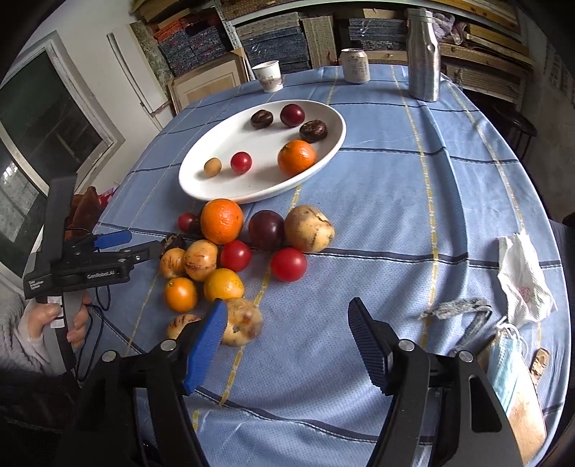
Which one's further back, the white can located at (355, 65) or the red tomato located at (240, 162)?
The white can.

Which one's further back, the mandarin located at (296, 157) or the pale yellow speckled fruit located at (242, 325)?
The mandarin.

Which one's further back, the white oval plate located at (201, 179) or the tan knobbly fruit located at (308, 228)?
The white oval plate.

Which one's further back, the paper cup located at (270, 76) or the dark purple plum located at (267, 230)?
The paper cup.

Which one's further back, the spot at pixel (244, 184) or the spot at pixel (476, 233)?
The spot at pixel (244, 184).

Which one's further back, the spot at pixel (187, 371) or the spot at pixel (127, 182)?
The spot at pixel (127, 182).

